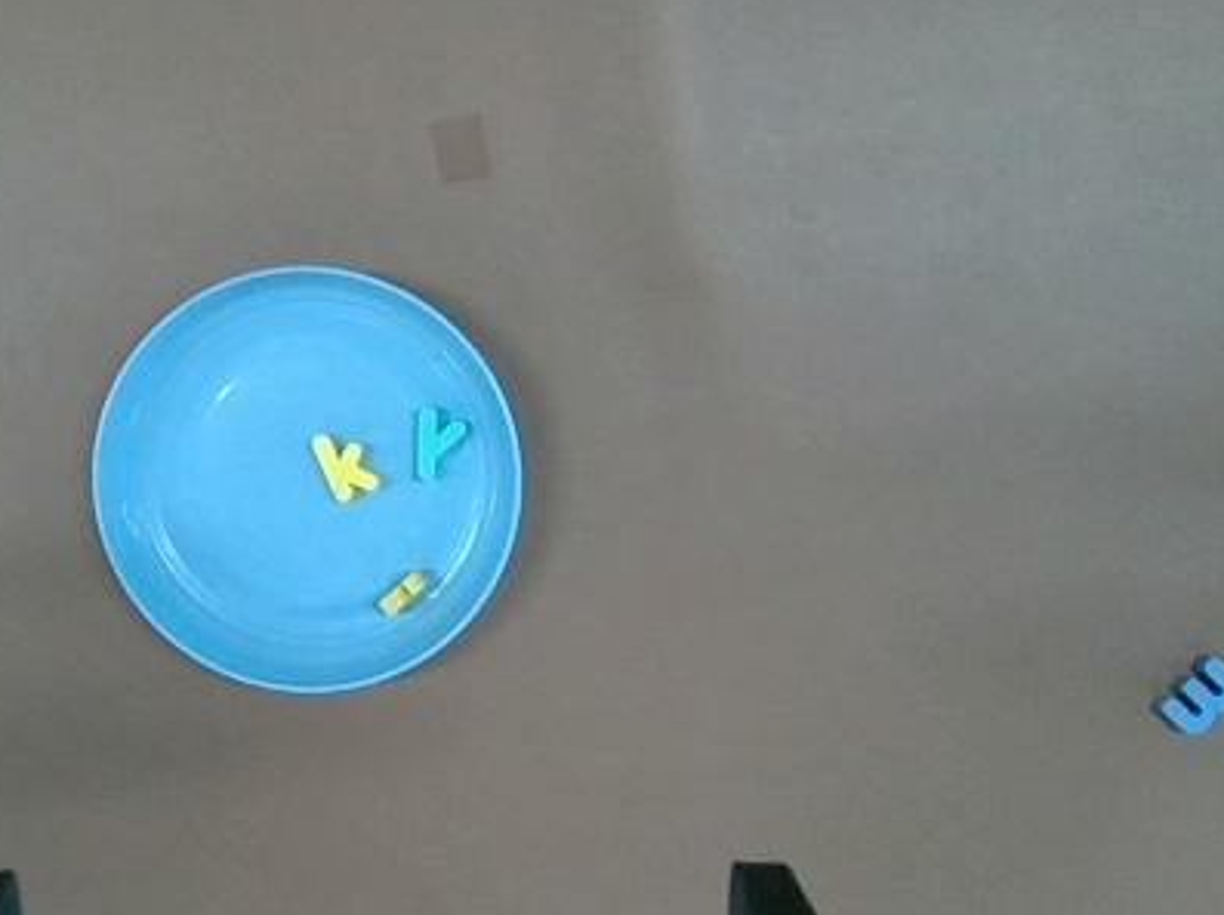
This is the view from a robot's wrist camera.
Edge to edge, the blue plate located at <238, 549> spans 19.7 cm.
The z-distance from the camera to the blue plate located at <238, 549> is 57.0 cm.
